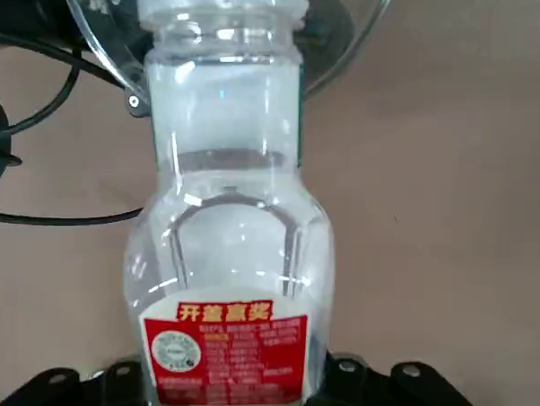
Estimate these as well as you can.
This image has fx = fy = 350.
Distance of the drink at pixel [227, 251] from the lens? 10.5 cm from the camera.
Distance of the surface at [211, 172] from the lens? 11.1 cm from the camera.
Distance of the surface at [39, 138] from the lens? 60.3 cm from the camera.
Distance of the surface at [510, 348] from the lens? 50.9 cm from the camera.
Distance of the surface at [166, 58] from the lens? 11.0 cm from the camera.
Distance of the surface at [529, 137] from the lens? 42.6 cm from the camera.
